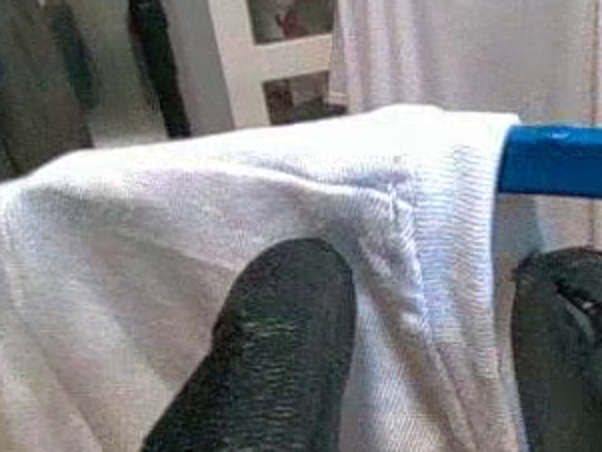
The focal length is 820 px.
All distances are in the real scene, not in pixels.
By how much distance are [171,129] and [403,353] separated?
0.69 m

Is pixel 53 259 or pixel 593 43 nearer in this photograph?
pixel 53 259

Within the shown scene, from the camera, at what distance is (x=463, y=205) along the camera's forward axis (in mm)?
101

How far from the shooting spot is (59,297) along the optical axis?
135 mm

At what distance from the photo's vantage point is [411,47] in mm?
798

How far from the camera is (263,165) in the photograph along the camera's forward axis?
0.11 m

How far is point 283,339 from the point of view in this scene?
0.241 feet

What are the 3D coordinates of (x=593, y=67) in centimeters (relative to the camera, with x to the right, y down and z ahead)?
(24.5, -13.3, 66.0)

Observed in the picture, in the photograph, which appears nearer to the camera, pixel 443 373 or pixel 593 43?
pixel 443 373

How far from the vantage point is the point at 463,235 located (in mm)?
101

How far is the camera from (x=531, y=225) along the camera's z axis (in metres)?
0.11

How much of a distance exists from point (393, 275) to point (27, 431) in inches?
3.09

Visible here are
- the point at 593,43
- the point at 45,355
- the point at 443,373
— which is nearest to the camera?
the point at 443,373

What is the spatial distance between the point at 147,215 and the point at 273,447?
0.07 metres

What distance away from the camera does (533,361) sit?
0.277ft

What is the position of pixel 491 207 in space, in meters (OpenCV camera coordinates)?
(0.024, -0.002, 0.101)

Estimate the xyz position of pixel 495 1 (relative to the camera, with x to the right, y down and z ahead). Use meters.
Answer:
(0.173, -0.200, 0.708)

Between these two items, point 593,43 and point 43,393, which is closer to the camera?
point 43,393

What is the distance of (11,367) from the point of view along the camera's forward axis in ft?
0.47

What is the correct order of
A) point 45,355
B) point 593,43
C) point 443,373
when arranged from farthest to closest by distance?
1. point 593,43
2. point 45,355
3. point 443,373

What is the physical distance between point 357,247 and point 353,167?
0.42 inches
